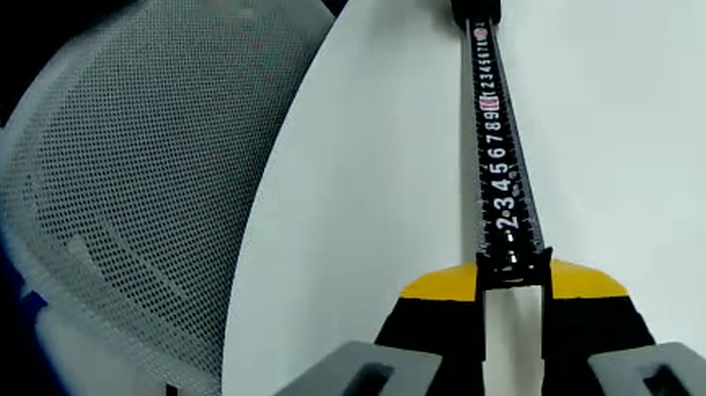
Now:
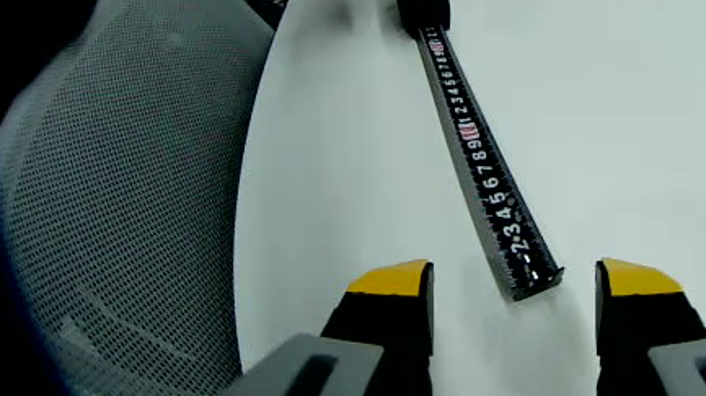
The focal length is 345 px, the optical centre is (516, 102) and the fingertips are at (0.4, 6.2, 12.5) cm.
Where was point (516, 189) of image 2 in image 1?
[525, 180]
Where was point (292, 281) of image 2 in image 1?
[296, 249]
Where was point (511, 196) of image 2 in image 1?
[517, 185]
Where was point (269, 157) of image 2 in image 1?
[306, 134]
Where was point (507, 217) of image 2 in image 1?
[507, 207]
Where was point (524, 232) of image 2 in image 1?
[521, 228]
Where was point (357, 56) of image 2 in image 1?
[410, 49]
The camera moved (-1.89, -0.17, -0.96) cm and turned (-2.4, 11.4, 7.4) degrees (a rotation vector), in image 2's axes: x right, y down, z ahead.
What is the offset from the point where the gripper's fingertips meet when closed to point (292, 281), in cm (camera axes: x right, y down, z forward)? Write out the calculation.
In image 1: (296, 249)
Lens distortion: too large to triangulate
Depth by eye ≈ 14.3 cm
Right of the camera ≈ -12.5 cm
Down from the camera ≈ 10.0 cm
From the fingertips = (right, down, depth) − fingertips = (-12.5, 10.0, 14.3) − (0.4, 6.2, 12.5) = (-12.9, 3.8, 1.8) cm
Between the fingers? no
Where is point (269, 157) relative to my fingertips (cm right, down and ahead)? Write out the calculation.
In image 1: (306, 134)
Lens distortion: too large to triangulate
Depth by eye ≈ 20.5 cm
Right of the camera ≈ -18.2 cm
Down from the camera ≈ 4.1 cm
From the fingertips = (right, down, depth) − fingertips = (-18.2, 4.1, 20.5) − (0.4, 6.2, 12.5) = (-18.6, -2.1, 8.0) cm
Between the fingers? no
